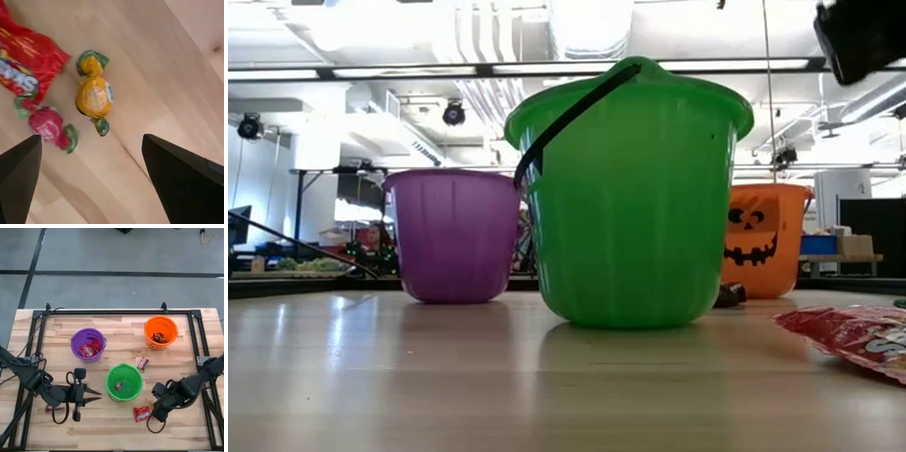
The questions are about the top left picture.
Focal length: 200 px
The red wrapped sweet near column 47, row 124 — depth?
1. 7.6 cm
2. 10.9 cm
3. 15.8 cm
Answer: 3. 15.8 cm
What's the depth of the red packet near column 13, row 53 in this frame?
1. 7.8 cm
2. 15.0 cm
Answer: 2. 15.0 cm
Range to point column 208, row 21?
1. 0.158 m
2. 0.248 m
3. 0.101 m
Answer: 1. 0.158 m
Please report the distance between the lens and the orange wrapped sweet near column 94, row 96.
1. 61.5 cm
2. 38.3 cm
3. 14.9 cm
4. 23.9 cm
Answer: 3. 14.9 cm
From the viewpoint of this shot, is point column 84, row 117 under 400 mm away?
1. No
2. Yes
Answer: 2. Yes
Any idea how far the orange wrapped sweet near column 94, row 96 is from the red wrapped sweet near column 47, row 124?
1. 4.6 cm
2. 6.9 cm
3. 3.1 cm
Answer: 1. 4.6 cm
